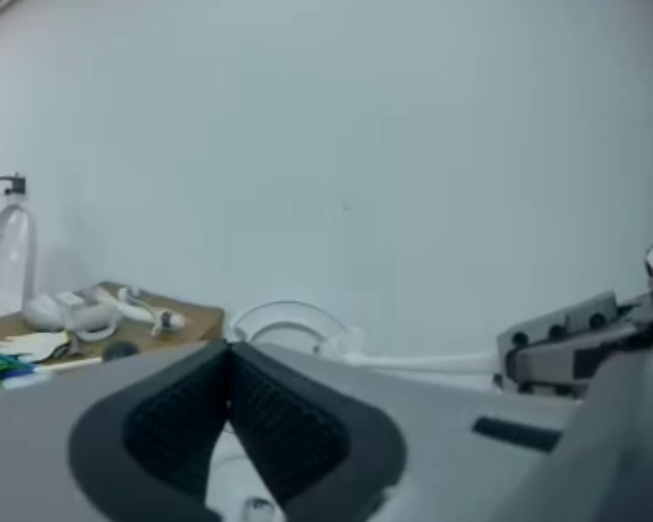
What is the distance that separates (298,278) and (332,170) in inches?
14.02

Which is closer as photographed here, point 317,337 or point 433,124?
point 317,337

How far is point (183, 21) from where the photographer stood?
28.20 inches

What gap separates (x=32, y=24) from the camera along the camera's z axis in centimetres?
65.1

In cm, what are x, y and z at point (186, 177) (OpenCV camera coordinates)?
(-47.7, -28.6, 84.7)

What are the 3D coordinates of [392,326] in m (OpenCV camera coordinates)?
(0.211, 0.206, 0.929)

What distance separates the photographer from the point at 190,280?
3.030ft

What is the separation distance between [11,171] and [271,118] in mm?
1594

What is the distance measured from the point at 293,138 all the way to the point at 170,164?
0.461 meters

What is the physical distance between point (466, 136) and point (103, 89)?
4.611 feet

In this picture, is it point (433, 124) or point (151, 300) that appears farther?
point (151, 300)

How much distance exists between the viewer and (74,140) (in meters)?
0.821

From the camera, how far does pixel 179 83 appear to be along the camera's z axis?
77.4 centimetres

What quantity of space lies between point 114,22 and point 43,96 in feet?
1.963

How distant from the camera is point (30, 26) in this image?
652 mm

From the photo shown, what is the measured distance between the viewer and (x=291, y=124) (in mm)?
806

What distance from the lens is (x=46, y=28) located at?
0.669 metres

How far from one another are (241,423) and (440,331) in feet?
3.051

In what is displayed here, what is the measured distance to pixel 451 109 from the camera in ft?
2.592

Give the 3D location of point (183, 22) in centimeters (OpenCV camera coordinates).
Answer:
(-49.1, -91.5, 71.8)

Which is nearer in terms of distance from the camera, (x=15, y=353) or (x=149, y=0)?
(x=15, y=353)
